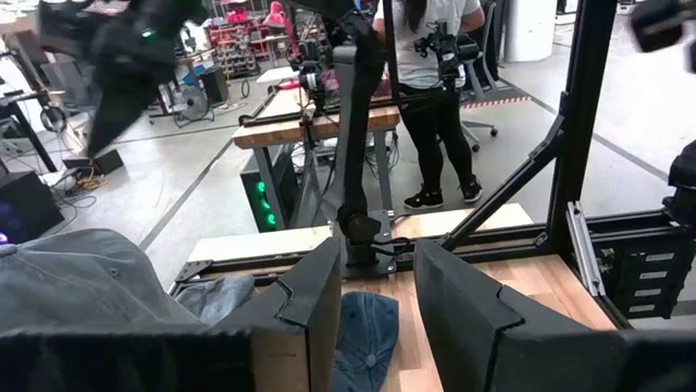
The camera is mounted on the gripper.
Prompt: How much more forward travel do the fingers need to be level with the blue cloth @ (368, 327)?
Response: 32.7cm

